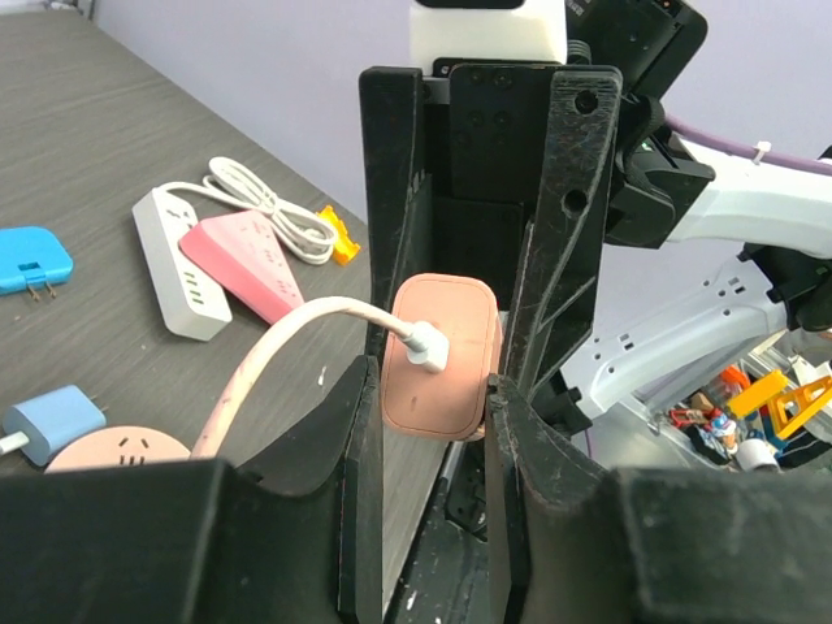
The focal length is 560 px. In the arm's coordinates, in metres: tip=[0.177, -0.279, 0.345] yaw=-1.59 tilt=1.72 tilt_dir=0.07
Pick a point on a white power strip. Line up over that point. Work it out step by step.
White power strip: at (194, 304)
Where the gripper would land: (440, 382)
Offset right in the image ≈ -0.085 m
Offset up in the image ≈ 0.276 m
Image right, in the arm's axes = (cos(yaw), sin(yaw)) = (cos(-1.59), sin(-1.59)) = (-0.019, -1.000)
Image up, in the arm's axes = (-sin(yaw), cos(yaw)) = (1.000, -0.019)
Move = offset right · image right + offset up · image up = -0.085 · (-0.019, -1.000) + 0.276 · (1.000, -0.019) = (0.278, 0.080) m
Target = tip + move = (0.177, -0.279) + (0.278, 0.080) = (0.455, -0.199) m
Length of the move = √(0.278² + 0.080²) = 0.289 m
Already lined up (within 0.02 m)? 0.289 ≥ 0.02, so no
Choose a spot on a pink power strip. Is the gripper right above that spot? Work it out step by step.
Pink power strip: at (232, 246)
Where the gripper would land: (440, 382)
Offset right in the image ≈ -0.079 m
Offset up in the image ≈ 0.352 m
Image right, in the arm's axes = (cos(yaw), sin(yaw)) = (cos(-1.59), sin(-1.59)) = (-0.019, -1.000)
Image up, in the arm's axes = (-sin(yaw), cos(yaw)) = (1.000, -0.019)
Move = offset right · image right + offset up · image up = -0.079 · (-0.019, -1.000) + 0.352 · (1.000, -0.019) = (0.354, 0.072) m
Target = tip + move = (0.177, -0.279) + (0.354, 0.072) = (0.531, -0.207) m
Length of the move = √(0.354² + 0.072²) = 0.361 m
Lined up (within 0.02 m)? 0.361 ≥ 0.02, so no
